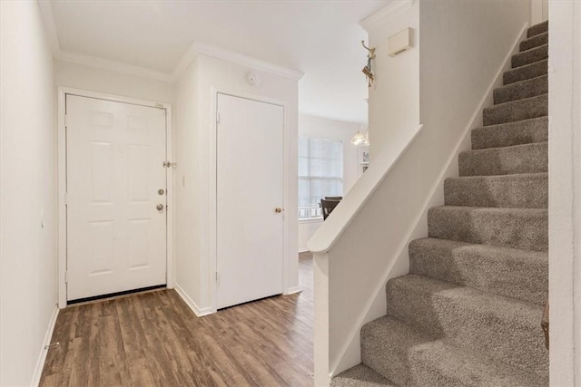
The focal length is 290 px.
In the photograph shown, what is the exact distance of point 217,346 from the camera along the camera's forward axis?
216 cm

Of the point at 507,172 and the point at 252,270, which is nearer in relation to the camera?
the point at 507,172

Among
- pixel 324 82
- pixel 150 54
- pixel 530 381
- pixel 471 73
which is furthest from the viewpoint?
pixel 324 82

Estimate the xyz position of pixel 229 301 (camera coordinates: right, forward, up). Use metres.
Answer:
(-0.60, 2.86, -1.05)

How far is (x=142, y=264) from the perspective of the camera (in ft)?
10.8

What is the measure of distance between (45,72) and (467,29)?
3348 mm

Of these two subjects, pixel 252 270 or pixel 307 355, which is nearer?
pixel 307 355

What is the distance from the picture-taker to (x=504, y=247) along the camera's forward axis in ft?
5.05

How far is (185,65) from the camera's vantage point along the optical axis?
9.86 ft

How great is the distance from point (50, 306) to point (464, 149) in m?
3.59

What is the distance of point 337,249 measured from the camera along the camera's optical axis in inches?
55.8

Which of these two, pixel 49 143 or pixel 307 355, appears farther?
pixel 49 143

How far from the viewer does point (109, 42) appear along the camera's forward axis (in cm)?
263

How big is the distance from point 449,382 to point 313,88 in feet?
11.8

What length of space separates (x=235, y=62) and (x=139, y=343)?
2.58 meters

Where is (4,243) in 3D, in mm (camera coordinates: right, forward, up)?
(-1123, 1156, -196)

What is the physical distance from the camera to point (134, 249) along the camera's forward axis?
10.6 feet

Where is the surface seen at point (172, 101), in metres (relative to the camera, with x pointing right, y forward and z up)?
(-1.40, 3.46, 1.08)

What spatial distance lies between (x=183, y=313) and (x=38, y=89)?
2.11m

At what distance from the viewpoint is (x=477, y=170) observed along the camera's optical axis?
2062mm

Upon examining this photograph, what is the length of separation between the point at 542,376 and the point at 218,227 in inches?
94.0

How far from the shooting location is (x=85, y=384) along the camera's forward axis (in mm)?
1757

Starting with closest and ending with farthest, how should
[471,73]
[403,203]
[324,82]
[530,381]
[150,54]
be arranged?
[530,381]
[403,203]
[471,73]
[150,54]
[324,82]
